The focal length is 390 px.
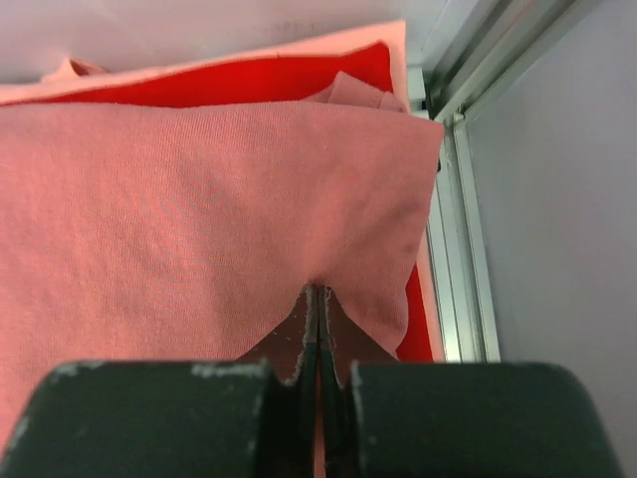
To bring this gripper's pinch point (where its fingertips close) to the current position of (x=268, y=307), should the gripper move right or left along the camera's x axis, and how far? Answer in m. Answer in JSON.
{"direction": "left", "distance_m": 0.019}

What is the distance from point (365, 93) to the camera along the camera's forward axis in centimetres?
16.0

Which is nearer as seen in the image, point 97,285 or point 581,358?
point 97,285

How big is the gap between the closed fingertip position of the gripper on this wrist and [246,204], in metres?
0.044

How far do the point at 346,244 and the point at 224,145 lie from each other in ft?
0.197

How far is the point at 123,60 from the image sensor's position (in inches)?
7.83

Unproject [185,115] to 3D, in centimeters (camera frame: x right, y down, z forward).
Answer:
(-5.2, -4.9, 14.9)

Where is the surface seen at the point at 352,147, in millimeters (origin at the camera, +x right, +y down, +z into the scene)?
(12, -37, 151)

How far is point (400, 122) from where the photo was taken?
0.497ft

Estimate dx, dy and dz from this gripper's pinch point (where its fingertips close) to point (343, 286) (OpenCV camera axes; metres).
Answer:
(0.010, -0.003, 0.001)

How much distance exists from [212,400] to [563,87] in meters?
0.204

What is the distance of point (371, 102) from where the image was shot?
161 mm

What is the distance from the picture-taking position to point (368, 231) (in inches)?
6.03

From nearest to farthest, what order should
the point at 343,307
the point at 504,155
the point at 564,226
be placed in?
1. the point at 343,307
2. the point at 564,226
3. the point at 504,155

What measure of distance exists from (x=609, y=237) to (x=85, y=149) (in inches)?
8.49

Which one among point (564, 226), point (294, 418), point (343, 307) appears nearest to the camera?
point (294, 418)

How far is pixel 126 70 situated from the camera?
206 millimetres

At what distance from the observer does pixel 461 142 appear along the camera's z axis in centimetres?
26.6

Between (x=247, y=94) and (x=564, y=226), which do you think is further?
(x=564, y=226)

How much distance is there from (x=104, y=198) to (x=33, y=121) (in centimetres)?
4.1

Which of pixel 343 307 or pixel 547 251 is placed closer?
pixel 343 307

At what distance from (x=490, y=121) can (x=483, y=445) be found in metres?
0.245

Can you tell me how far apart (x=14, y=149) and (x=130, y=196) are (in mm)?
49

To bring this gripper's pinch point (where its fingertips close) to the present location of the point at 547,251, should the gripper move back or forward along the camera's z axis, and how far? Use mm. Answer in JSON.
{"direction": "forward", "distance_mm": 53}

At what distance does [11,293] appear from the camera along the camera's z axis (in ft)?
0.499

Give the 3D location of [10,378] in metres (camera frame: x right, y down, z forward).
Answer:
(-0.121, 0.053, 0.150)

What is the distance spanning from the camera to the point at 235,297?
151mm
